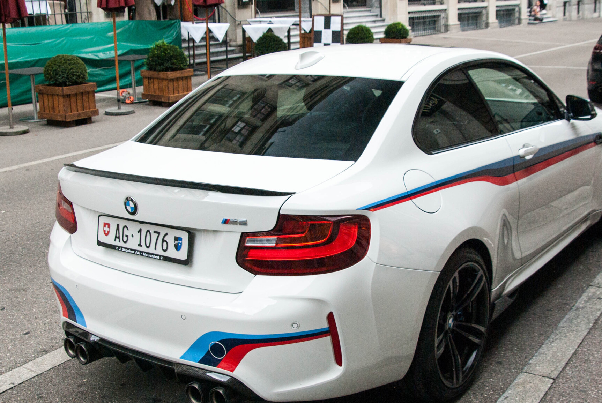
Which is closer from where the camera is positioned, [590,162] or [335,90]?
[335,90]

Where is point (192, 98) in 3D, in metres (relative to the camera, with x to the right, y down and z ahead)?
(-0.59, -0.56, 4.15)

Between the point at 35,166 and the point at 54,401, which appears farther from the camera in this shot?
the point at 35,166

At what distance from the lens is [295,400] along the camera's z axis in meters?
2.81

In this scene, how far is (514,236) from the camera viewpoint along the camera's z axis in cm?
383

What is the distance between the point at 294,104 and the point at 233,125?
300mm

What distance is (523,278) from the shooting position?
13.3 ft

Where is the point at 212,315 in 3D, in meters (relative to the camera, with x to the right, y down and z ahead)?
(-0.32, 0.42, 2.77)

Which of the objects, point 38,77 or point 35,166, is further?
point 38,77

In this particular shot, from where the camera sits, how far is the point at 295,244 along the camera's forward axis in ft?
8.93

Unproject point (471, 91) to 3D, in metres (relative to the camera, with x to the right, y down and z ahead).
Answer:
(0.89, -0.57, 3.94)

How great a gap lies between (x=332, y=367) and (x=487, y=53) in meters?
2.29

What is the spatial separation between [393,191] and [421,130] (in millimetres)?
536

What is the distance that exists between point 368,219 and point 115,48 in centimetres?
1261

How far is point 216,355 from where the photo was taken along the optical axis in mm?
2798

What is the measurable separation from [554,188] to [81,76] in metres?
9.76

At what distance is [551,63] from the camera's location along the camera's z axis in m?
20.8

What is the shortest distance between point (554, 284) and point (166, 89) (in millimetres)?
10620

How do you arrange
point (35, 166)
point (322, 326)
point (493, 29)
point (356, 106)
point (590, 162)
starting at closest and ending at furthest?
point (322, 326)
point (356, 106)
point (590, 162)
point (35, 166)
point (493, 29)

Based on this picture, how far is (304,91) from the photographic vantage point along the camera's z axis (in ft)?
12.0

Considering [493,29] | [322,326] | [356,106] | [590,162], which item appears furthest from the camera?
[493,29]

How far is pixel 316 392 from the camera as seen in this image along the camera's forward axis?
2.80 meters

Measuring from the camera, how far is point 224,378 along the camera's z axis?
2.79 metres
